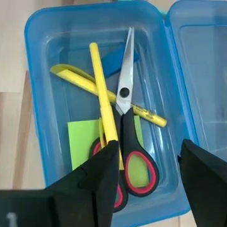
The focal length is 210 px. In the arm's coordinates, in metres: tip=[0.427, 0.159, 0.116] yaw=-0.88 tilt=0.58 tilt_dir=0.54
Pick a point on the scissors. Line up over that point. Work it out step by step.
Scissors: pixel (127, 127)
Where the gripper would land: (130, 154)
Error right in the image ≈ -0.004 m
Error up in the image ≈ 0.027 m
Image right, in the arm's axes = (cos(yaw), sin(yaw)) = (cos(-0.88), sin(-0.88)) = (0.637, -0.771)
Image up, in the arm's axes = (-sin(yaw), cos(yaw)) = (0.771, 0.637)
Move = error right × image right + error up × image up = -0.004 × (0.637, -0.771) + 0.027 × (0.771, 0.637) = (0.018, 0.020) m
Target = tip + move = (0.427, 0.159) + (0.018, 0.020) = (0.445, 0.179) m
Distance to move = √(0.018² + 0.020²) = 0.027 m
Lined up before moving (within 0.02 m)? 0.027 ≥ 0.02, so no
